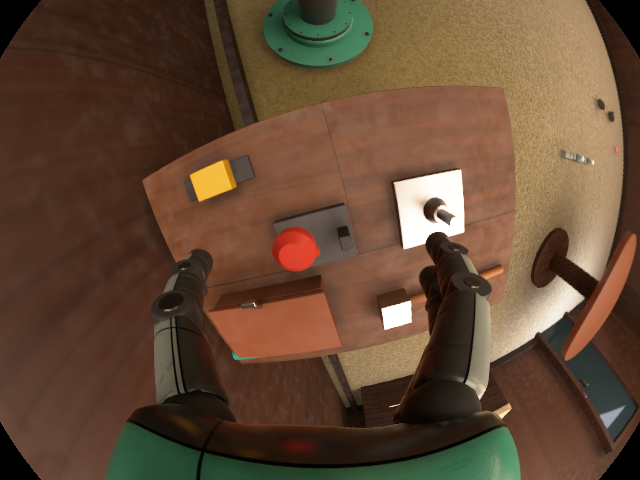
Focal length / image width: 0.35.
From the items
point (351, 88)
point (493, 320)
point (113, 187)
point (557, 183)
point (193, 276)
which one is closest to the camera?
point (193, 276)

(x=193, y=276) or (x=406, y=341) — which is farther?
(x=406, y=341)

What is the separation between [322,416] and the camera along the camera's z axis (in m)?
1.127

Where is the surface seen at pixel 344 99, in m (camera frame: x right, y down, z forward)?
(0.034, -0.196, 0.265)

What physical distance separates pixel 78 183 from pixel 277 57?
1033 mm

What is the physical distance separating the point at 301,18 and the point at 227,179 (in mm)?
952

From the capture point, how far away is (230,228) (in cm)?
34.1

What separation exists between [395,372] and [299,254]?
2.070 meters

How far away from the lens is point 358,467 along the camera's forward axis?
18 millimetres

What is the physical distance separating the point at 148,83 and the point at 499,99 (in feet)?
2.636

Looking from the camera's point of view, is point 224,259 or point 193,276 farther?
point 224,259

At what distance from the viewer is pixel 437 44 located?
2.441 feet

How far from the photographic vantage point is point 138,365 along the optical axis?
0.248 metres

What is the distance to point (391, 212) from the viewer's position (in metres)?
0.329

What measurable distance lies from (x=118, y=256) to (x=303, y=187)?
352 millimetres

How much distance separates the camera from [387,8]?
0.673 m

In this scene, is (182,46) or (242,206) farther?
(182,46)

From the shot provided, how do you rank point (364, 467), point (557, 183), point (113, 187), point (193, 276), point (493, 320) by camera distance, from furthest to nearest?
point (493, 320), point (557, 183), point (113, 187), point (193, 276), point (364, 467)

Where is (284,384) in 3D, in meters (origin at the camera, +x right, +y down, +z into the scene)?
(-0.152, 0.619, 0.803)

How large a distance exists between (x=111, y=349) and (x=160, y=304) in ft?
1.095

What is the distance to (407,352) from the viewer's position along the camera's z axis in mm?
1583

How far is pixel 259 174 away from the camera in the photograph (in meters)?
0.308

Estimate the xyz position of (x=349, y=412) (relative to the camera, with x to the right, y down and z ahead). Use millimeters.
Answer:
(325, 1900, 1914)
